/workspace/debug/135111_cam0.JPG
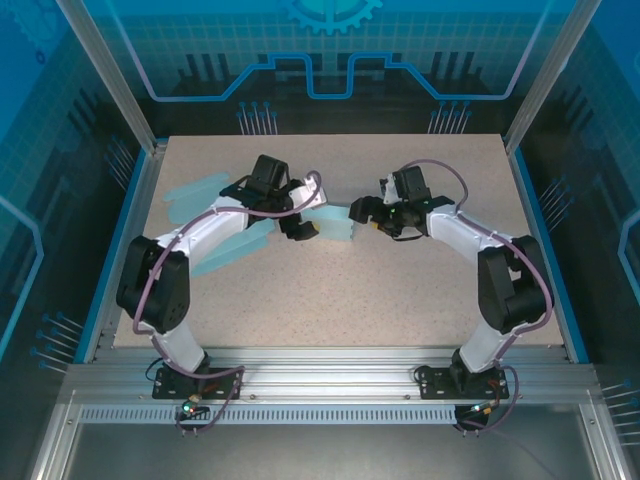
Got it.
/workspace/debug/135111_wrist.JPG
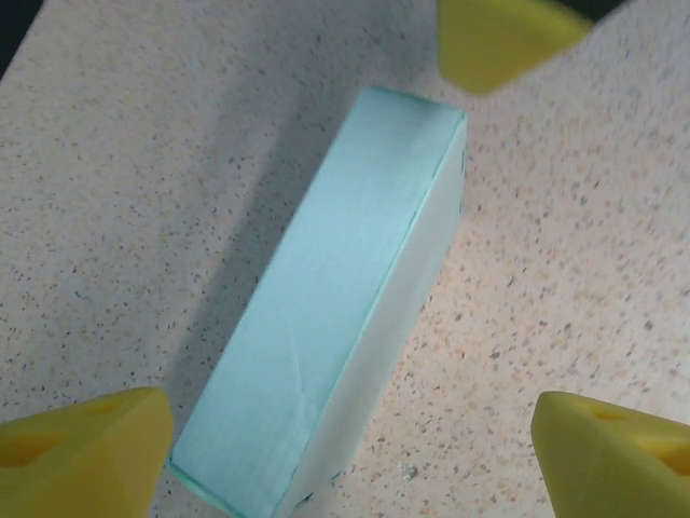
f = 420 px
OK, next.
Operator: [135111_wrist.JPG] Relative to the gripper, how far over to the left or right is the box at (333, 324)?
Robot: Probably 6mm left.
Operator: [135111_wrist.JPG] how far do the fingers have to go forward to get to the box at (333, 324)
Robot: About 45mm.
